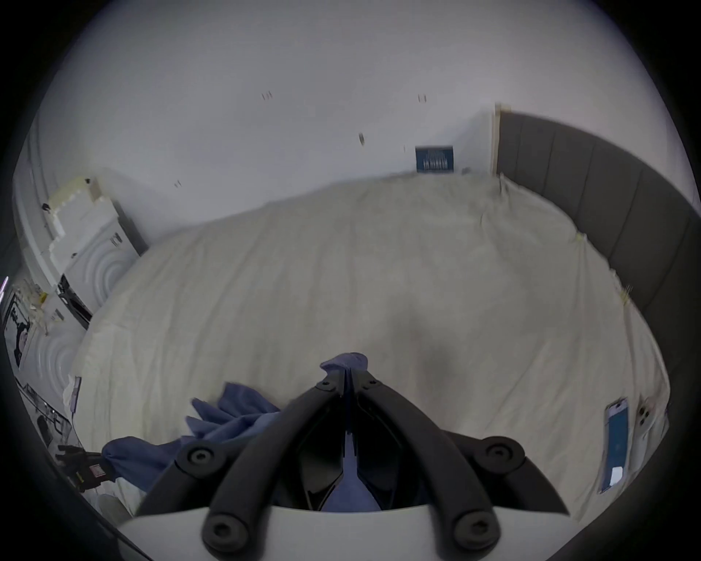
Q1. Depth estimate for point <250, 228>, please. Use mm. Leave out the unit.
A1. 662

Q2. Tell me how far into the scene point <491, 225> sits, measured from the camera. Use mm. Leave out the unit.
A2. 414

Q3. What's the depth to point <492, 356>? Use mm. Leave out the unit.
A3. 231

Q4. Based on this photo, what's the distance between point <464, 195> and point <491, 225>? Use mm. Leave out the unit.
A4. 185

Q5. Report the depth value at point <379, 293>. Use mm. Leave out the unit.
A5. 349

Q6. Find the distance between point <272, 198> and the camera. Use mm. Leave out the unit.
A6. 903

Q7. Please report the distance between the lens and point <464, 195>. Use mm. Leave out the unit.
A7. 545

